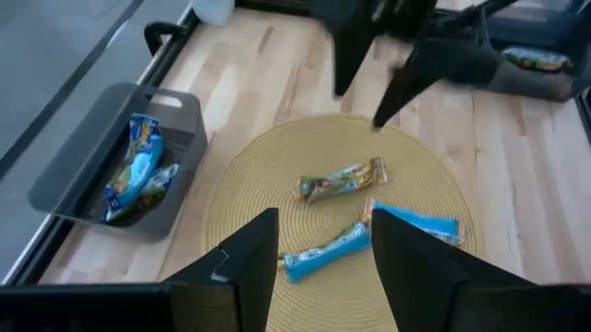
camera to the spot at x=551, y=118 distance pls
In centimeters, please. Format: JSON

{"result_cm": 50.5}

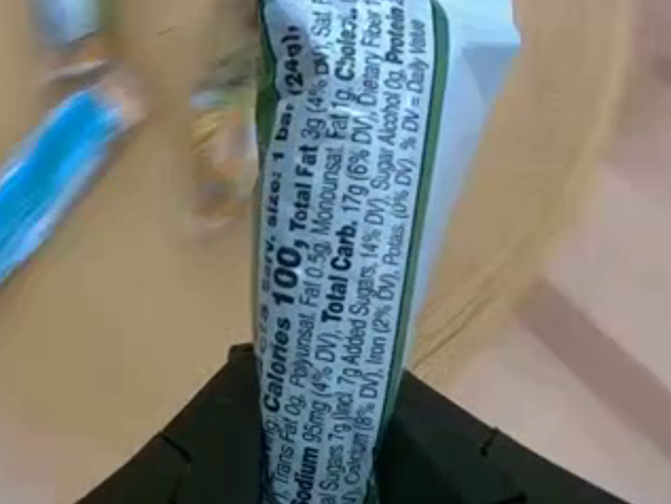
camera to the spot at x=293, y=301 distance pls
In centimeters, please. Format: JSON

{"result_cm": 7.8}

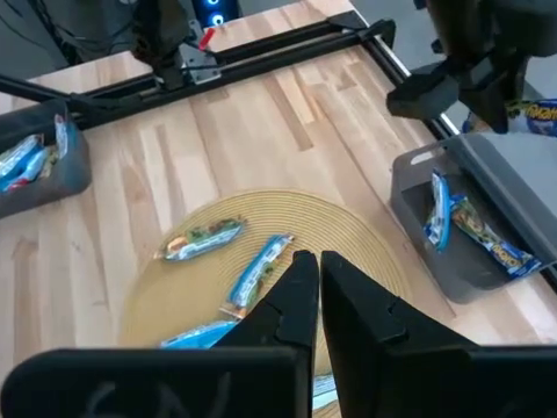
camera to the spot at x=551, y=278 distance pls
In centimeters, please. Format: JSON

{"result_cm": 45.7}

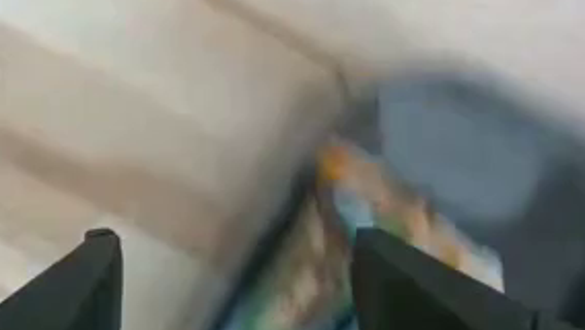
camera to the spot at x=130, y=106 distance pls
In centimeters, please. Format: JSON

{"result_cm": 21.7}

